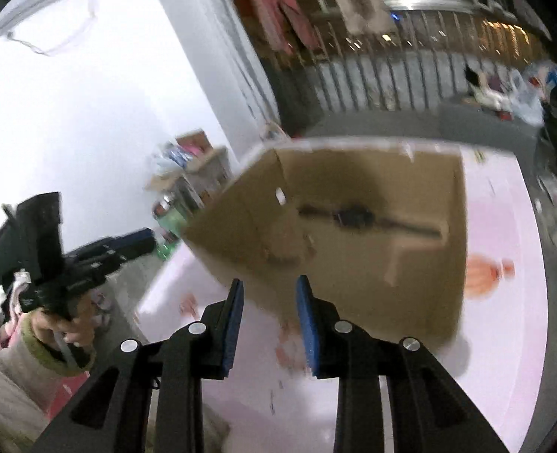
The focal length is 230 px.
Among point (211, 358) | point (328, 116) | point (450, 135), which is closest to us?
point (211, 358)

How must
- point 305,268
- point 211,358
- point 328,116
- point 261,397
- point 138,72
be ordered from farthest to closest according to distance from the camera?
point 328,116, point 138,72, point 305,268, point 261,397, point 211,358

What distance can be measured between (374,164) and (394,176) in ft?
0.107

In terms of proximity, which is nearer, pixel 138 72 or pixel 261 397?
pixel 261 397

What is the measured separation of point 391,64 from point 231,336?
230.9 centimetres

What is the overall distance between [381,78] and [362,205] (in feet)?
6.711

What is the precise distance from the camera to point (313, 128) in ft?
6.560

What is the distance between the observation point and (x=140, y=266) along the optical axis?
1.300 metres

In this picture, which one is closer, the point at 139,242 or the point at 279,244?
the point at 139,242

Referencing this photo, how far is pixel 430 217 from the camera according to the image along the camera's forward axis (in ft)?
0.927

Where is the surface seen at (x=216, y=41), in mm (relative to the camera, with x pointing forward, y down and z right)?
(1011, -1109, -356)

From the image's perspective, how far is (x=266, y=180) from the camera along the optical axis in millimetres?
379

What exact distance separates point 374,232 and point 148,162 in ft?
5.161

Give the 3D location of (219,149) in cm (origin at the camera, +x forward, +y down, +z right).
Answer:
(130.2, -46.8, -35.4)

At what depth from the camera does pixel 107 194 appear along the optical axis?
121.2 cm

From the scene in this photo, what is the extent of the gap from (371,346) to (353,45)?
2.333 meters

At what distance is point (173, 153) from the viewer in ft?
4.183

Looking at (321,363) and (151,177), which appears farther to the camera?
(151,177)

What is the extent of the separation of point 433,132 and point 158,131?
2.039 meters

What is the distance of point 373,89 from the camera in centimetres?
177.3

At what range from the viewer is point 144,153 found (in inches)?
53.61

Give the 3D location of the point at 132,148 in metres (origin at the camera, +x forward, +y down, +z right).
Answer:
(1.278, -0.541, -0.994)

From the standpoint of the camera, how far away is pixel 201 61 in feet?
3.267
